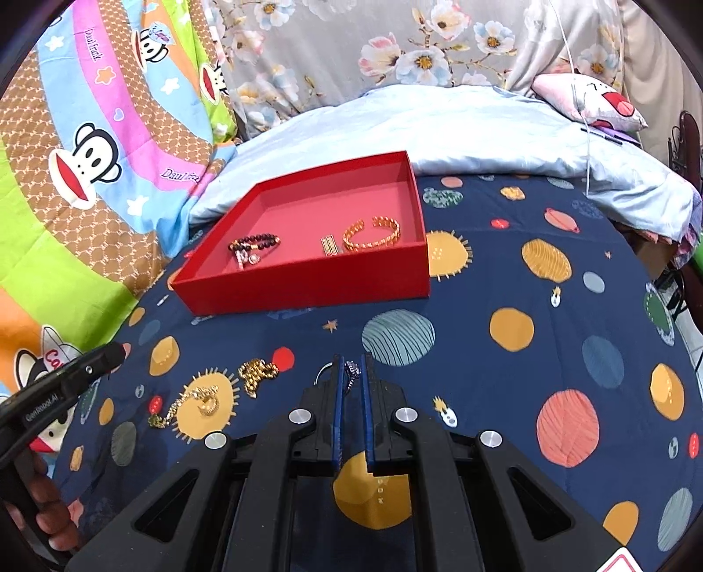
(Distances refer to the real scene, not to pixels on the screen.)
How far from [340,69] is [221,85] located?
474 mm

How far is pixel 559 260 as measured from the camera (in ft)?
0.645

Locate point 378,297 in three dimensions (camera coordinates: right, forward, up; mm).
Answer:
(19, 207, -1)

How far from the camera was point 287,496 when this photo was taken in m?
0.046

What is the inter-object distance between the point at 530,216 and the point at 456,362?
0.211 metres

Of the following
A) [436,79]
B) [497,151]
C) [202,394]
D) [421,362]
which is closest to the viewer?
[421,362]

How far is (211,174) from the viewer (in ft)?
1.836

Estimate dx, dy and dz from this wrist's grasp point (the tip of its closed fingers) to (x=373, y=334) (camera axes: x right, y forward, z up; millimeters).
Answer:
(13, 61, 10)

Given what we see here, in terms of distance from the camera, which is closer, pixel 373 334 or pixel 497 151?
pixel 373 334

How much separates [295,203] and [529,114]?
786mm

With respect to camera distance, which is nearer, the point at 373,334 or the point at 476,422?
the point at 476,422

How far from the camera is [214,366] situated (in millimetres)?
207

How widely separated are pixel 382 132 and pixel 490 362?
524 millimetres

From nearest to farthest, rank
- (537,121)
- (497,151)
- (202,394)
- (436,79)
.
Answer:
(202,394) < (497,151) < (537,121) < (436,79)

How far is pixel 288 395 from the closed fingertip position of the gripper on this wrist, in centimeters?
7.1

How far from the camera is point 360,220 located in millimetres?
314

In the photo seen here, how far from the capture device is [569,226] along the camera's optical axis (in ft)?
0.746

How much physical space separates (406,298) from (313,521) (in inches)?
6.58

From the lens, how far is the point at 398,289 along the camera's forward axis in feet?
0.657

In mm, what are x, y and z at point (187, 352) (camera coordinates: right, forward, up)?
(-161, 226, -54)

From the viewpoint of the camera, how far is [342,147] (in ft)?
1.550

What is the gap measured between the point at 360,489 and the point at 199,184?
64.8cm

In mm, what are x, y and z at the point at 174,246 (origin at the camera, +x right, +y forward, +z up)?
(-339, 431, 94)

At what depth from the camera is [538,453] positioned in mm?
104

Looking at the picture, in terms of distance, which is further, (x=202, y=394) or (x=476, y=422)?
(x=202, y=394)

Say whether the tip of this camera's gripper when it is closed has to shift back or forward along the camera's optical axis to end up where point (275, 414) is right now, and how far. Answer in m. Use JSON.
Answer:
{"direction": "forward", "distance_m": 0.037}

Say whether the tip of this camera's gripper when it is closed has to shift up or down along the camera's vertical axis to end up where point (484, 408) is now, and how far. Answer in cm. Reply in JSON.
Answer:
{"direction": "down", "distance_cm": 2.8}
